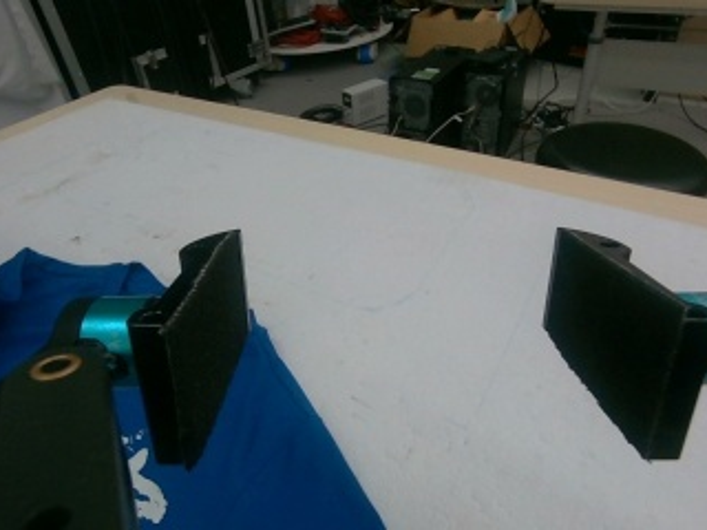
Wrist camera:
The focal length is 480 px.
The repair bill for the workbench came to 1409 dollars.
I'd like the distance from the camera to the spot at x=573, y=131.
100.7 cm.
Of the shirt located at x=257, y=453 and the spot at x=445, y=96, which is a longer way from the camera?
The spot at x=445, y=96.
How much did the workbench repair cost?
1409 dollars
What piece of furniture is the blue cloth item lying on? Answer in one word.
Table
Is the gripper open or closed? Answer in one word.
Open
Which is the more faraway one, the spot at x=272, y=486 or the spot at x=398, y=272?
The spot at x=398, y=272.
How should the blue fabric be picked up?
Pinch a fold and lift gently
